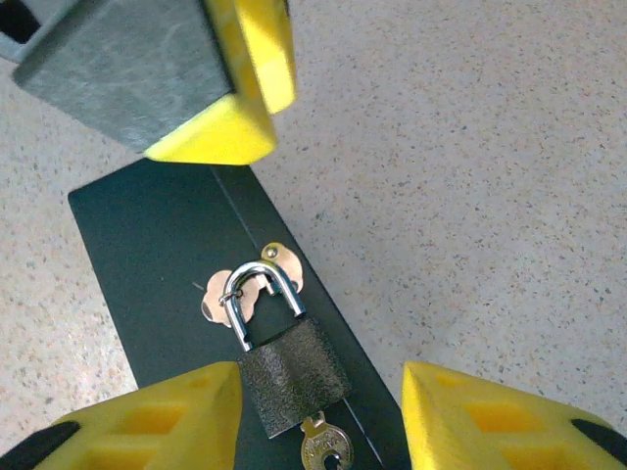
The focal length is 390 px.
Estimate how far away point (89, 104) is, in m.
0.10
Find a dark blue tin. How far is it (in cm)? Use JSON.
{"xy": [157, 255], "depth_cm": 15.2}
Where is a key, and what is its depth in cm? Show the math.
Position in the image: (326, 448)
Edges: (303, 440), (350, 440)
Size in the image = 350 - 303 = 47 px
Physical size ≈ 1.5 cm
Depth = focal length × physical size / size in the image = 390 × 1.5 / 47 = 12.4 cm
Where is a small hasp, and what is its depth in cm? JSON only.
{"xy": [279, 259], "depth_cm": 14.8}
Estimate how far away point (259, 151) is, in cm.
12.4
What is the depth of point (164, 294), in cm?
14.6
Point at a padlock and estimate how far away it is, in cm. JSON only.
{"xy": [293, 373], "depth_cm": 12.6}
